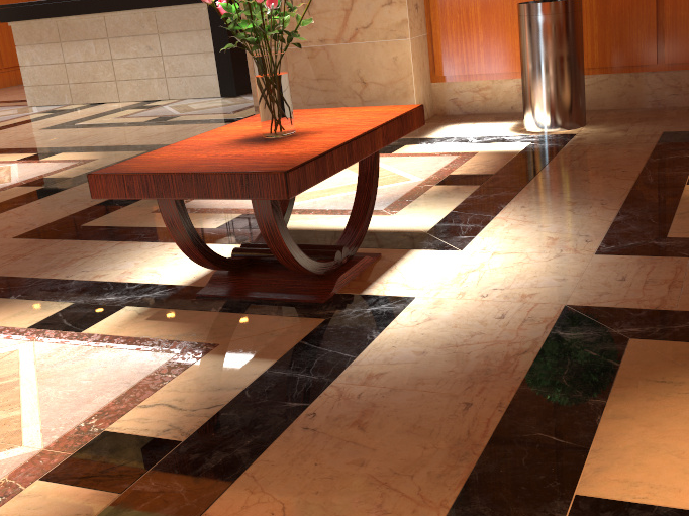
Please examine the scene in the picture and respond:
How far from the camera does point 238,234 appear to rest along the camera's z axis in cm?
401

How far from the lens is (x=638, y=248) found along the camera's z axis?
321cm

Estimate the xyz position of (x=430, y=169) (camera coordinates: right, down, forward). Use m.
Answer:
(0.47, -0.49, 4.88)

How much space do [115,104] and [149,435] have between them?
7.94 meters

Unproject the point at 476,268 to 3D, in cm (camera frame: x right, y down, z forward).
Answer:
(48, 4, 321)

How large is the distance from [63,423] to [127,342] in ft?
1.75

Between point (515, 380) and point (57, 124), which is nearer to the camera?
point (515, 380)

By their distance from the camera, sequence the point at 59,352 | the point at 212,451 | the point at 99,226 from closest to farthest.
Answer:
the point at 212,451 → the point at 59,352 → the point at 99,226

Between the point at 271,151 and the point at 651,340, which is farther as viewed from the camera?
the point at 271,151

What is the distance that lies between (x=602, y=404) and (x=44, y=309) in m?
2.08

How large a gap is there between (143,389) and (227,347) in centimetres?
32

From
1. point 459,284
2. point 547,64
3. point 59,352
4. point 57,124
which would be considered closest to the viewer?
point 59,352

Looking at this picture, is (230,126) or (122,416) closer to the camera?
(122,416)

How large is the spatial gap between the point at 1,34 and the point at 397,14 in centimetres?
908

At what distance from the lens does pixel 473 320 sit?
275cm

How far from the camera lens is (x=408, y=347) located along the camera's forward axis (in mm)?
2605

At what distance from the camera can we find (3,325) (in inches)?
126

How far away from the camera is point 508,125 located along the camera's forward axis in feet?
19.4

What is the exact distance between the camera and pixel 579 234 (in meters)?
3.45

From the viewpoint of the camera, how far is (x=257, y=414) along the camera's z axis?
7.58 ft

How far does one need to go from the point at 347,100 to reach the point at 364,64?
303 mm

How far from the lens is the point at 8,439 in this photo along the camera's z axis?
2340mm

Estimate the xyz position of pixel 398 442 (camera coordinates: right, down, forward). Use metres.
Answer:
(0.13, 0.43, 2.09)
